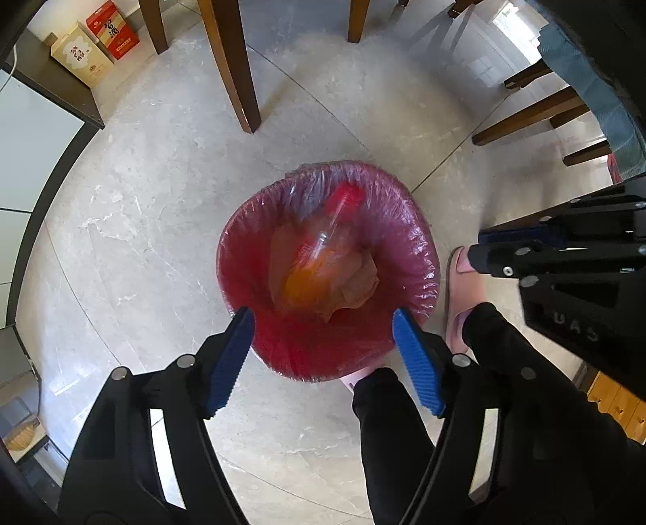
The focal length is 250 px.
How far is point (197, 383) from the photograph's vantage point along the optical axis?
66mm

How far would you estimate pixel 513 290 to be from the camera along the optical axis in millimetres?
542

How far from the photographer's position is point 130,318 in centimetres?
43.4

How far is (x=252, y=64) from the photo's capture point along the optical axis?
449 mm

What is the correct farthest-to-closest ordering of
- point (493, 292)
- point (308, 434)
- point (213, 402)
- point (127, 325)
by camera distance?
point (493, 292) → point (308, 434) → point (127, 325) → point (213, 402)

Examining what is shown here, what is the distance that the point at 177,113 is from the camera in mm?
435

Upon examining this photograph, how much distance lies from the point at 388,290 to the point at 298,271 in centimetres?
12.8

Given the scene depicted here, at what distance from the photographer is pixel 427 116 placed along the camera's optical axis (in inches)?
19.59

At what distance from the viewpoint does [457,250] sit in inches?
19.78

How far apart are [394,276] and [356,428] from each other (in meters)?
0.435

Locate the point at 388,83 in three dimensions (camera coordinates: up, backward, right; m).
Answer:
(0.407, -0.486, 0.156)

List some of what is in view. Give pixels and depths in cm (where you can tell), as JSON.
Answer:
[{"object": "clear bag", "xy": [420, 259]}, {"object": "red cap", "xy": [347, 198], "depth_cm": 26.9}]

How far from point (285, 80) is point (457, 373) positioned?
593 millimetres

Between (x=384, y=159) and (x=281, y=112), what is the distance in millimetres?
241

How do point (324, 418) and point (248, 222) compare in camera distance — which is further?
point (324, 418)

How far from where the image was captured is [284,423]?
0.479 meters

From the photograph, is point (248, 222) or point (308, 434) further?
point (308, 434)

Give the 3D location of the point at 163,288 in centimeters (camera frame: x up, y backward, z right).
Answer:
(-7.6, -44.4, -33.9)
